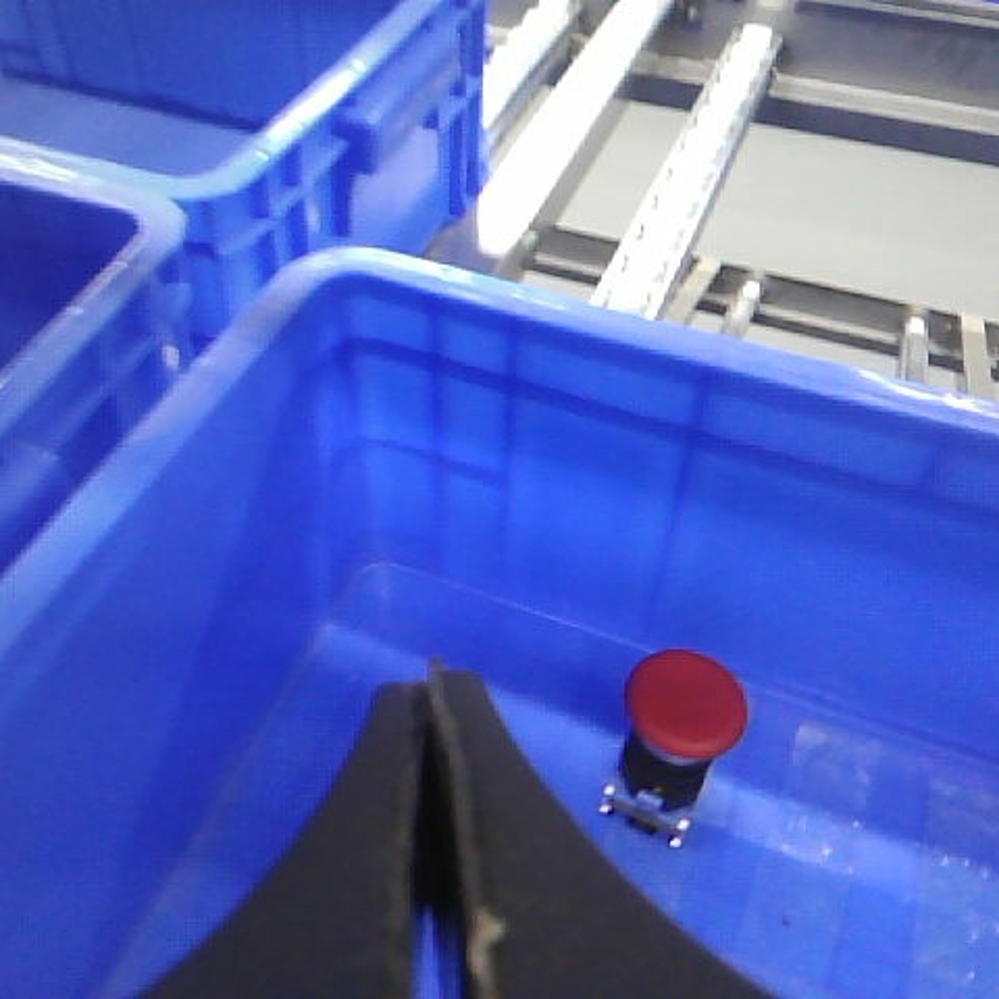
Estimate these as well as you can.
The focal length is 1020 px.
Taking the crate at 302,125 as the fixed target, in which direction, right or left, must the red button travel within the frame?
left

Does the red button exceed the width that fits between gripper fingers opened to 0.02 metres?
yep

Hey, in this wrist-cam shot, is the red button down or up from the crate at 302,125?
down

